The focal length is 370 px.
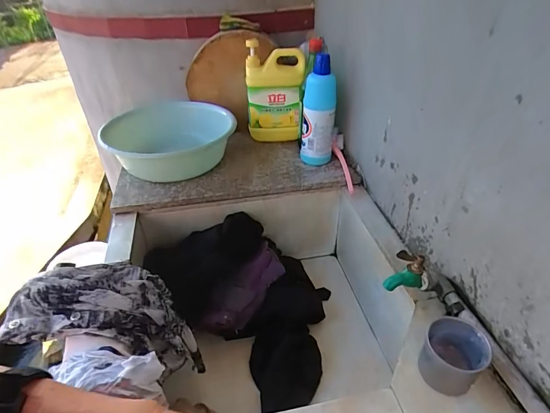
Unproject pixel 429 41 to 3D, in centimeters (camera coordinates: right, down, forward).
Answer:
(22.8, -24.4, 54.1)

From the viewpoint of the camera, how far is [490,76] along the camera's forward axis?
16.45 inches

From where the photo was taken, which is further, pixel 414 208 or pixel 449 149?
pixel 414 208

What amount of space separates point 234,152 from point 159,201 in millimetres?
256

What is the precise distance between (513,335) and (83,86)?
1.24 m

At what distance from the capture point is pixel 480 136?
45.0cm

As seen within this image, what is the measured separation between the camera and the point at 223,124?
90.9 centimetres

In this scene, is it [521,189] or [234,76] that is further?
[234,76]

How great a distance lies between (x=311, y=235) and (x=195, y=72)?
1.717ft

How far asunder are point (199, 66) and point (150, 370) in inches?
29.50

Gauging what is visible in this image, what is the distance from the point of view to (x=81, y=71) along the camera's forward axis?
109.6 cm

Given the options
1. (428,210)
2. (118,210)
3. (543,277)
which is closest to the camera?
(543,277)

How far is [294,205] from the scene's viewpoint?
82.6cm

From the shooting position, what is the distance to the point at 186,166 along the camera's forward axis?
781 mm

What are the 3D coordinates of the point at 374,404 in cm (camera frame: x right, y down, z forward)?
(11.8, 23.7, 43.8)

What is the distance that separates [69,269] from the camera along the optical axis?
0.52 m

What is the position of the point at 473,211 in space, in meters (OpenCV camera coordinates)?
(0.256, 0.007, 0.473)

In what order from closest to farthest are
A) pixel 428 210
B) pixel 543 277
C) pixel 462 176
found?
1. pixel 543 277
2. pixel 462 176
3. pixel 428 210

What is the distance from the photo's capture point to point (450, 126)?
498mm

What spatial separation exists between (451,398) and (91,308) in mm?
474

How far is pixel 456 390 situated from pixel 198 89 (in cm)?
90.8

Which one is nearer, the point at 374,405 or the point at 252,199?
the point at 374,405

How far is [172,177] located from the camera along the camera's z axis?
2.672 ft
